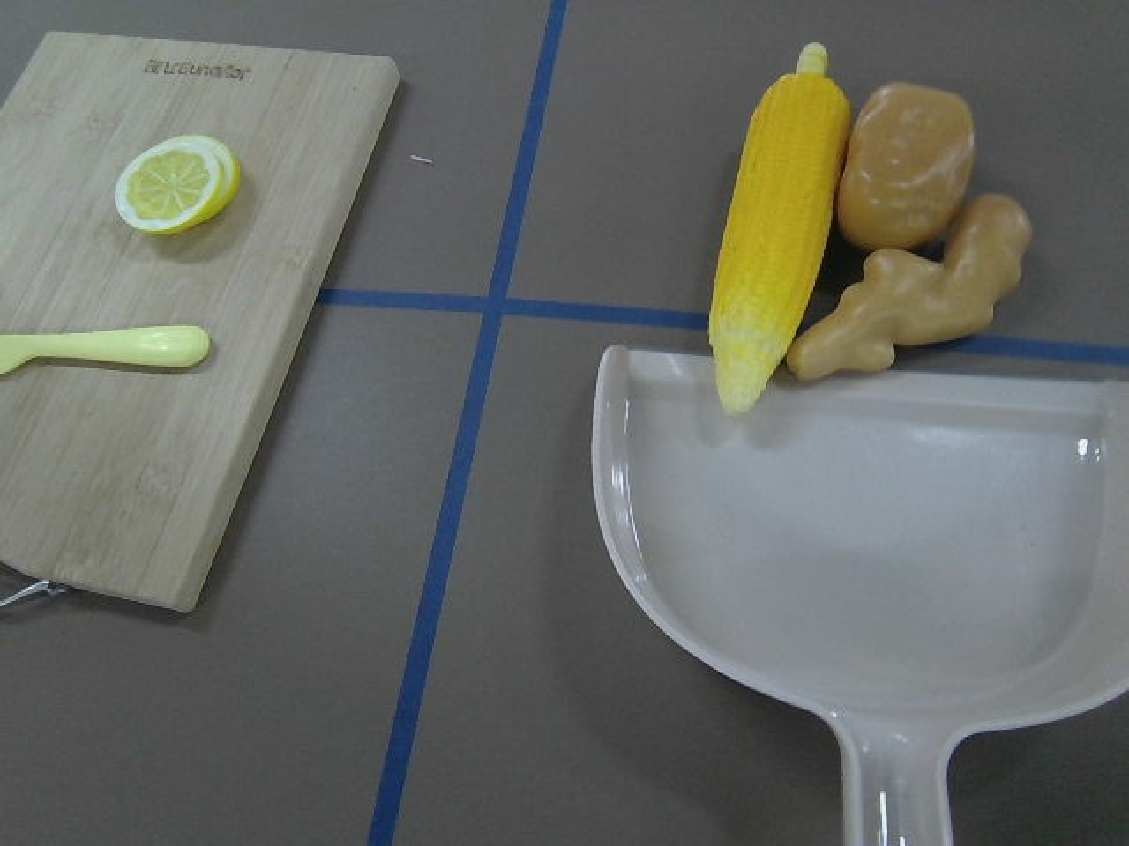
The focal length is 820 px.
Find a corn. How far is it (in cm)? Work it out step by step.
Position in the image: (778, 224)
Endpoints: (727, 218), (826, 241)
Apparent span = sqrt((826 - 727)^2 + (241 - 218)^2) = 102 px
Physical span ≈ 4.7 cm
Depth = focal length * physical span / apparent span = 820 * 4.7 / 102 = 37.8 cm
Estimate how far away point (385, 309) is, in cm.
43.1
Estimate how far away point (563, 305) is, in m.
0.420
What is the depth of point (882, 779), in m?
0.258
